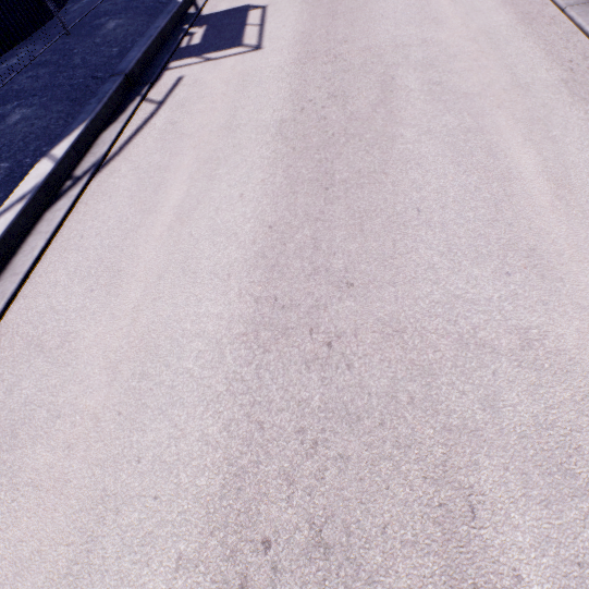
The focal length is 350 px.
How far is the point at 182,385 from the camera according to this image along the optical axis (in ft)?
8.91

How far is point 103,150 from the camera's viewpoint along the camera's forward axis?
16.2 feet

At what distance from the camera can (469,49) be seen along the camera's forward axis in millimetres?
4796

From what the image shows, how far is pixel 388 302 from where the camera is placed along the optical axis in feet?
9.21

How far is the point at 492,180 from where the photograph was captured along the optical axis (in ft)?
11.0

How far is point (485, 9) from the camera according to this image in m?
5.41

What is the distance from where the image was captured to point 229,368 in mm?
2728

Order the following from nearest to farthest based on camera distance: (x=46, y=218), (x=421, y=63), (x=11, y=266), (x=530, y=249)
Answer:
(x=530, y=249) → (x=11, y=266) → (x=46, y=218) → (x=421, y=63)

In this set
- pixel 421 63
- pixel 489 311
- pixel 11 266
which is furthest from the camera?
pixel 421 63

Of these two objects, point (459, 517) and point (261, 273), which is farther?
point (261, 273)

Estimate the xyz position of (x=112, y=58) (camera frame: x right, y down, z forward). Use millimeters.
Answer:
(-4284, -5569, 7834)

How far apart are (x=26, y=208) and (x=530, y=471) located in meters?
5.47

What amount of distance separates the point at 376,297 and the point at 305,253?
2.63 ft

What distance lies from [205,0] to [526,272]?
1012 cm

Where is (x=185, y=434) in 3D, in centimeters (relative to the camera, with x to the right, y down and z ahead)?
(-78, 99, 250)

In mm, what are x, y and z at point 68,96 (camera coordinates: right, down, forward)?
(-4525, -3962, 6655)

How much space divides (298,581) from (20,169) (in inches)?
265

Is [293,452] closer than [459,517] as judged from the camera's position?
No

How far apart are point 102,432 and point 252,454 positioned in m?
1.18

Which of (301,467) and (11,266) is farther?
(11,266)

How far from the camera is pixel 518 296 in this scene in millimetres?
2640

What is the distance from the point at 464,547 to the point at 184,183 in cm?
421

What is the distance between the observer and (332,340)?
271 centimetres
